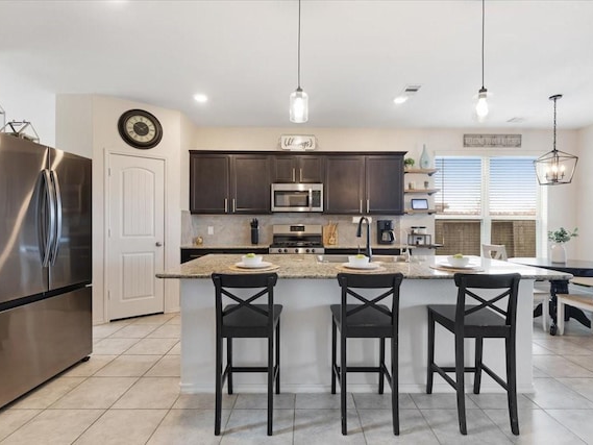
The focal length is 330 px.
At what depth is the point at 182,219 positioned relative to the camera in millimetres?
4608

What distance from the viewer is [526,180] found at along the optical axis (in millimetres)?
5198

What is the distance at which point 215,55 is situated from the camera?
294cm

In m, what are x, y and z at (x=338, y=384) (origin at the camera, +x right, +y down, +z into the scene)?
(0.30, 1.16, 2.37)

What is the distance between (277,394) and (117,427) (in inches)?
39.0

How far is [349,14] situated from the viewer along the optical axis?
2.33 meters

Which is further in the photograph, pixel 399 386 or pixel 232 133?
pixel 232 133

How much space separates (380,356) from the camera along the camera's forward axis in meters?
2.18

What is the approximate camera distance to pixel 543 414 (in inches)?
80.6

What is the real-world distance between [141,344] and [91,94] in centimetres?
287

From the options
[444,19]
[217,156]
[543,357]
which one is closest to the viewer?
[444,19]

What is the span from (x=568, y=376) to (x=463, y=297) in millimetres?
1541

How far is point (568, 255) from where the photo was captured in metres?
5.16

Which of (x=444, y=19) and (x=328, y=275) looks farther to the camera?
(x=444, y=19)

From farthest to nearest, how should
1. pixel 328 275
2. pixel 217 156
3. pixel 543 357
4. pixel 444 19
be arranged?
1. pixel 217 156
2. pixel 543 357
3. pixel 444 19
4. pixel 328 275

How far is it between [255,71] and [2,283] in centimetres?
263

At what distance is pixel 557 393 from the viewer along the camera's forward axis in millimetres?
2293

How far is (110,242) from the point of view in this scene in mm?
3894

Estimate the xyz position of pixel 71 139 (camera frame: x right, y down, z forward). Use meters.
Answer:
(-2.61, -0.97, 3.82)

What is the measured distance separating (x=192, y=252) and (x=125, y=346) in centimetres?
153

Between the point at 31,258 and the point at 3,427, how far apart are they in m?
1.01

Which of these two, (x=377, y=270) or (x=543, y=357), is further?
(x=543, y=357)

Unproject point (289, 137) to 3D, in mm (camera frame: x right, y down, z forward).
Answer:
(-109, -1273, 4894)
